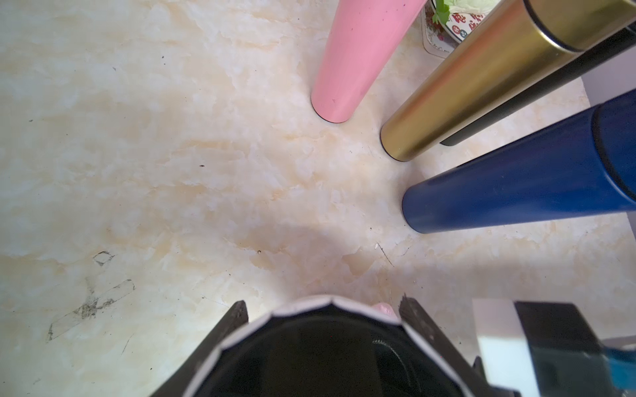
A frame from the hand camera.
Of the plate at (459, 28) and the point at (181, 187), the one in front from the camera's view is the point at (181, 187).
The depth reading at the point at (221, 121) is 10.6 inches.
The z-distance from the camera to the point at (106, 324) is 7.9 inches.
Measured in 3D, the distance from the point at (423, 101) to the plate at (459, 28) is 11.7 inches.
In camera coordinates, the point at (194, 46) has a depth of 11.1 inches.
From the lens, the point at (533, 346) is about 4.0 inches away.
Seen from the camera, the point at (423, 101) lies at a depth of 9.3 inches.
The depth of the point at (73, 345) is 7.6 inches.
